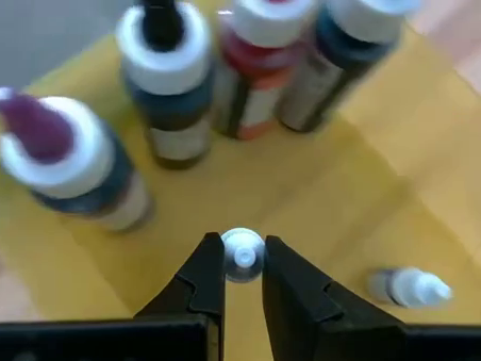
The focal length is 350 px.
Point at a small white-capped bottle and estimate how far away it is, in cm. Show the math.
Pixel: (408, 288)
Endpoints: (410, 267), (410, 307)
Size in the image = 307 − 267 = 40 px
Physical size ≈ 1.8 cm
Depth = focal length × physical size ÷ size in the image = 350 × 1.8 ÷ 40 = 15.8 cm
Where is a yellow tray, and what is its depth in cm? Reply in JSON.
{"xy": [417, 186], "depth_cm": 20.4}
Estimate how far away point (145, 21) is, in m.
0.096
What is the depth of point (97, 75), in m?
0.137
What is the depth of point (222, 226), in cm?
19.0
